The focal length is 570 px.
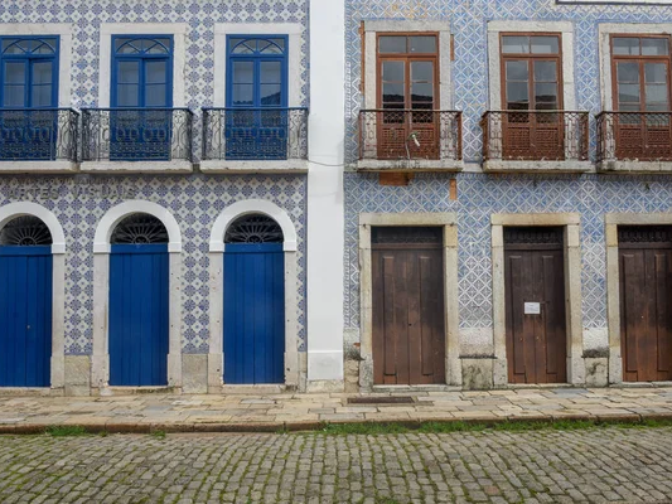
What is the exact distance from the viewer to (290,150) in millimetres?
9172

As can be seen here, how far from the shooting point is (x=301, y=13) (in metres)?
9.37

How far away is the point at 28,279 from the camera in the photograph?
9.31 metres

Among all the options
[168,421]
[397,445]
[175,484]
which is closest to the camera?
[175,484]

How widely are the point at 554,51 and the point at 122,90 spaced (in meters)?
7.26

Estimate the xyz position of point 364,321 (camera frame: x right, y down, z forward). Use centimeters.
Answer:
(47, 112, 904)

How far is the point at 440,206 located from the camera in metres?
9.27

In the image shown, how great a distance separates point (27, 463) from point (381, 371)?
17.2 ft

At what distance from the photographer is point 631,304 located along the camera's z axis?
9427mm

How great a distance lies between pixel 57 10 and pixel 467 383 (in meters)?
9.11

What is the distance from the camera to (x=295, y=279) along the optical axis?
9101mm

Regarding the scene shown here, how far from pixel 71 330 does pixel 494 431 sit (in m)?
6.64

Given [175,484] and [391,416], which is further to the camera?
[391,416]

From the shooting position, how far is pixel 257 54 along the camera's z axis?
368 inches

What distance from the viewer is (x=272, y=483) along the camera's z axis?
16.1 feet

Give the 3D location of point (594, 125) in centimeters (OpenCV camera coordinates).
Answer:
(432, -212, 940)

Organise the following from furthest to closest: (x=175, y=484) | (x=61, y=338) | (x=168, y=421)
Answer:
(x=61, y=338)
(x=168, y=421)
(x=175, y=484)

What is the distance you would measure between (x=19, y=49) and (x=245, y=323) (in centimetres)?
591

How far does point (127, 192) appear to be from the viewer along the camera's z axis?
924 cm

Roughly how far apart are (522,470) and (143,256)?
6.67m

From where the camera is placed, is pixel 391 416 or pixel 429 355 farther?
pixel 429 355

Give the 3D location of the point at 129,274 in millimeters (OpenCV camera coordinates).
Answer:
(-3371, 360, 9254)

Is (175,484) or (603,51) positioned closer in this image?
(175,484)
